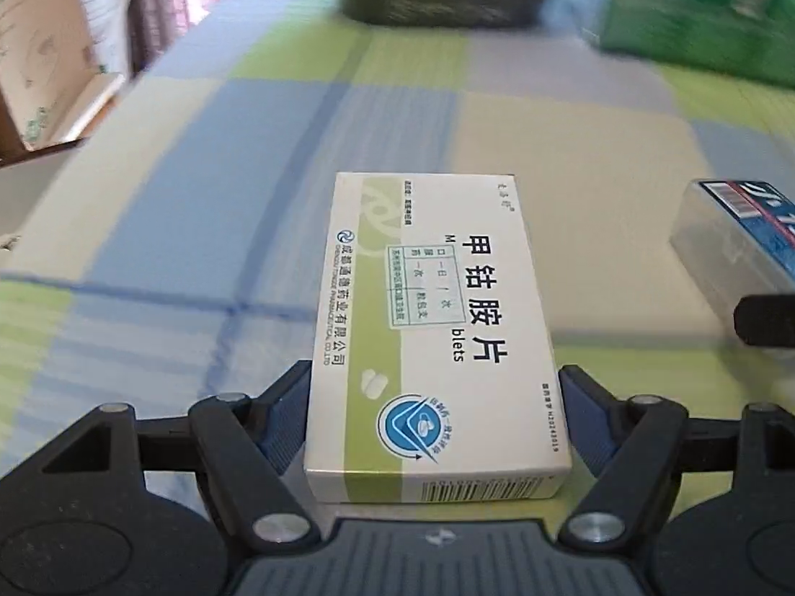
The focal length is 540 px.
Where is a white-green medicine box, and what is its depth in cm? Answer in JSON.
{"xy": [436, 400], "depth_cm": 13.5}
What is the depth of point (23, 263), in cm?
19.2
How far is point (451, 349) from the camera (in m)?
0.146
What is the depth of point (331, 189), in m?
0.241
